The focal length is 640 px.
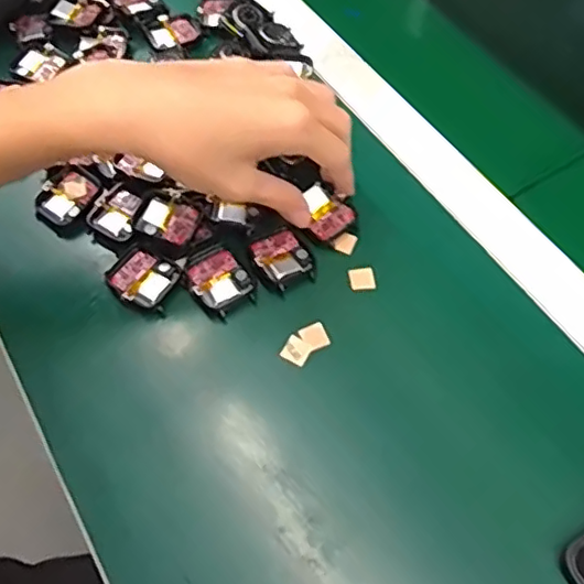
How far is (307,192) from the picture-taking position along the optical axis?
17.04 inches

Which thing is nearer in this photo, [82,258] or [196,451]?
[196,451]

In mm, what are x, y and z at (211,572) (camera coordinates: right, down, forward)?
(-43, 147, 344)

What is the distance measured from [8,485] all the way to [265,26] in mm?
891

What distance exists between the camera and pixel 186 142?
343 mm

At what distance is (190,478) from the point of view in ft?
1.188

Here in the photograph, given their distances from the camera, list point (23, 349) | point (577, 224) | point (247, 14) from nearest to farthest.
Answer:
point (23, 349), point (247, 14), point (577, 224)

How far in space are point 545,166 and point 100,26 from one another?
644 mm

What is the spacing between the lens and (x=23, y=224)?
1.436 feet

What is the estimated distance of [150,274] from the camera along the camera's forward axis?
1.346ft

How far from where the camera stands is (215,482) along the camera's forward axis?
0.360 meters

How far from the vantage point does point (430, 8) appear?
1.032 metres

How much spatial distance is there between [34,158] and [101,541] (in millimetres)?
212

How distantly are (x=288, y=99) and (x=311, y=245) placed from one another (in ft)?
0.347

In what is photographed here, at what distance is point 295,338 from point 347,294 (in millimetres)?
46

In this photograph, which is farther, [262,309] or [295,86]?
[262,309]

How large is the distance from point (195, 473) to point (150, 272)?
12.9 cm

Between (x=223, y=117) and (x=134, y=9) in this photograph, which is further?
(x=134, y=9)

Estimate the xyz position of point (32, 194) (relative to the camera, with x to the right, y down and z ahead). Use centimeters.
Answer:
(-18.5, -7.0, 44.6)

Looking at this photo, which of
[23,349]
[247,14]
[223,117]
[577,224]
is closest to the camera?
[223,117]

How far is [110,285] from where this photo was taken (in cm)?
41.1

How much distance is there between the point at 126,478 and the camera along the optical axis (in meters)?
0.364

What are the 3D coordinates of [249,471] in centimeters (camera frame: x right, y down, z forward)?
(-2.4, 9.9, 36.1)
